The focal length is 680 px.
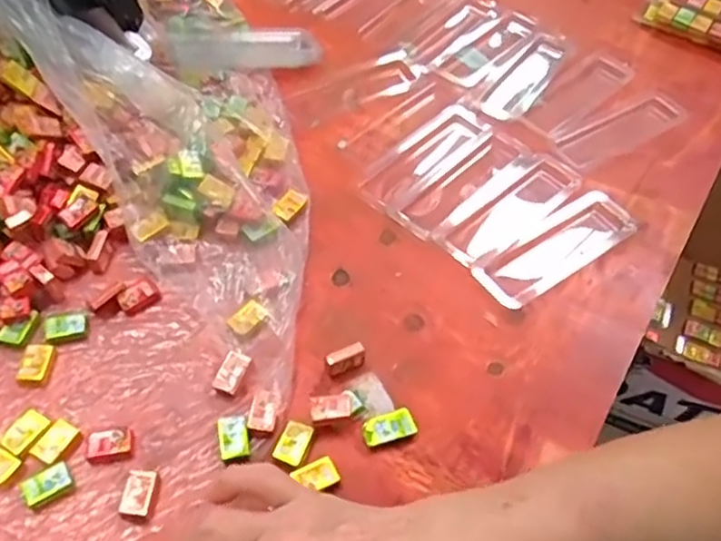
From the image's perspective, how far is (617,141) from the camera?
0.588 meters

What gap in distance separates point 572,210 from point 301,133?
0.757ft

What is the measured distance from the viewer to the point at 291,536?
0.312 meters

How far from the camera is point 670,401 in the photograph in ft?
2.481

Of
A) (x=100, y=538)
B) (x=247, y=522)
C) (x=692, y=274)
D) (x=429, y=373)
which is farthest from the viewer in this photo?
(x=692, y=274)

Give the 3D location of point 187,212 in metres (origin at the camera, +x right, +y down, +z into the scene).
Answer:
(-0.126, -0.042, 0.497)

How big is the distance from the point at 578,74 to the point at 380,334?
13.83 inches

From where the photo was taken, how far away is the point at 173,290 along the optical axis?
46.9 cm

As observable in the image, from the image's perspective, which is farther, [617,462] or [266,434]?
[266,434]

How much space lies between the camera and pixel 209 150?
1.621 feet

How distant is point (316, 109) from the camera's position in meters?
0.593

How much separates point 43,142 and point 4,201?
61 millimetres

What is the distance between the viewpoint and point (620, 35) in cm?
70.4

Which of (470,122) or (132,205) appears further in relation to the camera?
(470,122)

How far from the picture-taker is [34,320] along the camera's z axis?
44.8 cm

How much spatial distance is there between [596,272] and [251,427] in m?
0.271

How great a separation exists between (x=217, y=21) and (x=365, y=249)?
287mm

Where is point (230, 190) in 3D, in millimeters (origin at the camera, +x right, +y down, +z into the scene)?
(-95, -58, 495)

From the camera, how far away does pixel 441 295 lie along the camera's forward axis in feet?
1.574

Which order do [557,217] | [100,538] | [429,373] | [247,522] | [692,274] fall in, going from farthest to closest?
[692,274]
[557,217]
[429,373]
[100,538]
[247,522]

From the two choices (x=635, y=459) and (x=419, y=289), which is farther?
(x=419, y=289)

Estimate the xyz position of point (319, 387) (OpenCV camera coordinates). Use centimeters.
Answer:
(-2.6, 7.5, 43.5)

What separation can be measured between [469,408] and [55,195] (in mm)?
322
